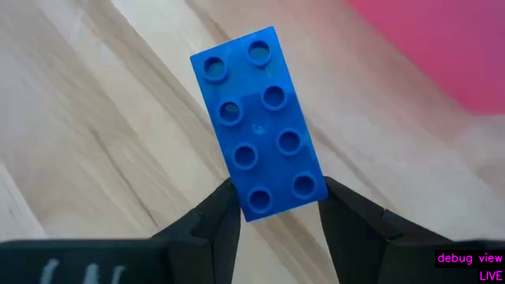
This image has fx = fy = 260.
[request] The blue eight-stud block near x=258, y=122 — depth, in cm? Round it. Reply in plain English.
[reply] About 9 centimeters.
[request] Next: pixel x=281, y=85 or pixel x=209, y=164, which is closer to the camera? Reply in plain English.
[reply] Pretty sure it's pixel x=281, y=85.
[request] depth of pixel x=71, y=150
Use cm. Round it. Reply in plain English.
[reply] 18 centimeters or so.
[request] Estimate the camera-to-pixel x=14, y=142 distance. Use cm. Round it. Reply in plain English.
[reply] 19 centimeters from the camera.
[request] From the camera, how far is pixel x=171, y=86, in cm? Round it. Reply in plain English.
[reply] Pixel x=171, y=86 sits about 18 centimeters away.
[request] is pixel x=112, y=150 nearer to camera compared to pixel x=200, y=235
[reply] No.
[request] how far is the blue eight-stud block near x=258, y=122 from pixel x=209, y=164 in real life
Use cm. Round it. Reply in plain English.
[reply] Around 8 centimeters, point to point.
